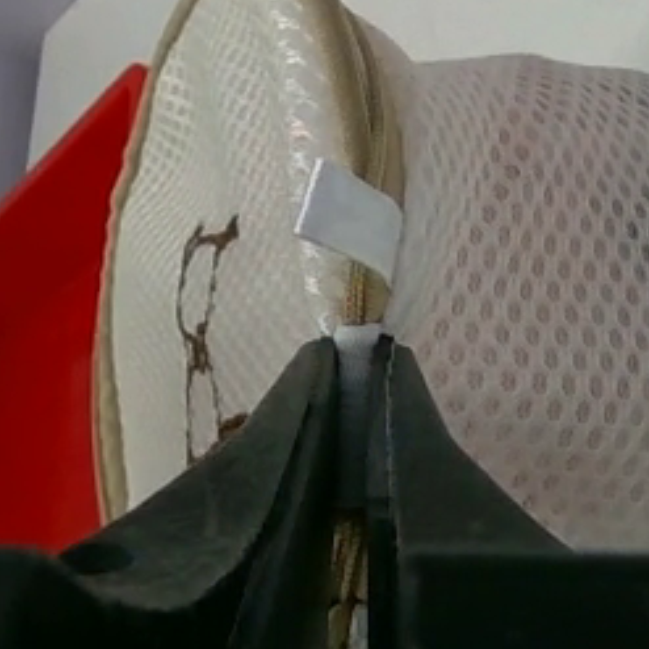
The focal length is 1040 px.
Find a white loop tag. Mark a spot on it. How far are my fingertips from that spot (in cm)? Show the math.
Where the fingertips would meet: at (357, 372), depth ≈ 14.9 cm
White loop tag: at (348, 216), depth ≈ 14.3 cm
Forward = object depth - fingertip depth = 14.3 - 14.9 = -0.6 cm
Right of the fingertips ≈ -0.1 cm
Down from the fingertips ≈ -2.2 cm
Total distance = √(forward² + right² + down²) = √((-0.6)² + (-0.1)² + (-2.2)²) = 2.3 cm
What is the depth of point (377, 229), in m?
0.144
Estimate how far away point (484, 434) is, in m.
0.146
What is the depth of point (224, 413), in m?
0.178
